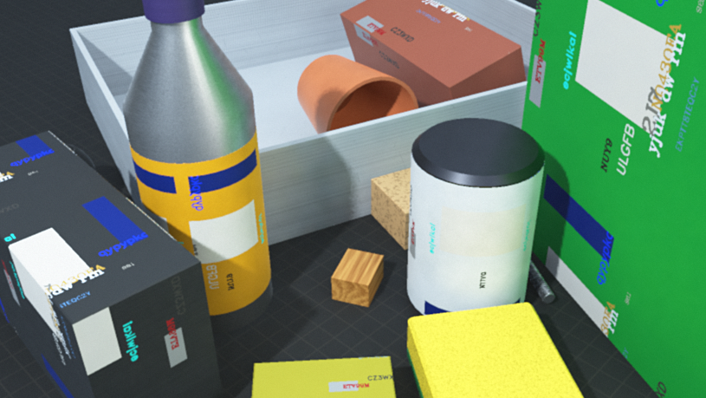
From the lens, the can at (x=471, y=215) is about 395 millimeters away.
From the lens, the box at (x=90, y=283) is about 331 millimeters away.
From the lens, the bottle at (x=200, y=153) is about 380 millimeters away.
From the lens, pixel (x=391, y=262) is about 503 millimeters away.
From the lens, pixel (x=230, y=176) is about 396 millimeters away.
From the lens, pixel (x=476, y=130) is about 427 millimeters away.
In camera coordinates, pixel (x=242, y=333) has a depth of 448 millimeters.
